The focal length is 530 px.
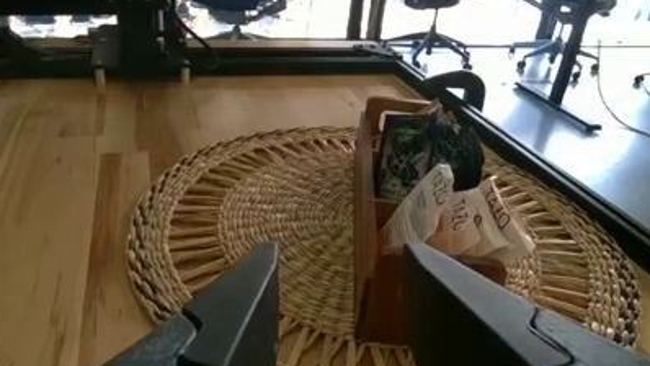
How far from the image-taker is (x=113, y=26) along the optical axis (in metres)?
0.75

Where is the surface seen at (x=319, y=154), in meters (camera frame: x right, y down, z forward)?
(-0.006, -0.028, 0.517)

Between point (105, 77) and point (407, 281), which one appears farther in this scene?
point (105, 77)

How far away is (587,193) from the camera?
0.49m

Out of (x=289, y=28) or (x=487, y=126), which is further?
(x=289, y=28)

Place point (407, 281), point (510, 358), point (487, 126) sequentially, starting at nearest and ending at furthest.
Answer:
point (510, 358) → point (407, 281) → point (487, 126)

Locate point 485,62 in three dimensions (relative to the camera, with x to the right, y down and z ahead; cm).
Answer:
(112.6, -84.4, 377.8)

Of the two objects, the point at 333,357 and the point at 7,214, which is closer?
the point at 333,357

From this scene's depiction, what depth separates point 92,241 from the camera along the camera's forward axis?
14.42 inches

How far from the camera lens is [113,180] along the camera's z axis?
440mm

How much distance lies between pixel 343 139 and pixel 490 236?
27.6cm

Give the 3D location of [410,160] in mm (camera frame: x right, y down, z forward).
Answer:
(61, -16, 387)

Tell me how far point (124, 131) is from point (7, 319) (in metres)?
0.26

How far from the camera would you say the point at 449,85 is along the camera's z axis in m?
0.72

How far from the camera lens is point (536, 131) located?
307.1 centimetres

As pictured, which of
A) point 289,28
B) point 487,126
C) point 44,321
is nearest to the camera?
point 44,321

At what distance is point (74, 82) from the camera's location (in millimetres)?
634

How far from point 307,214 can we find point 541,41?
388.9cm

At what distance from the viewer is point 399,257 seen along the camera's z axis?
0.978 feet

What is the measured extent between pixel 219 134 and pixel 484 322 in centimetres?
49.0

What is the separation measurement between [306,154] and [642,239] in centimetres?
28.8

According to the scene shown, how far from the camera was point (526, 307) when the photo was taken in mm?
79

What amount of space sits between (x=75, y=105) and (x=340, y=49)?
40.7 centimetres
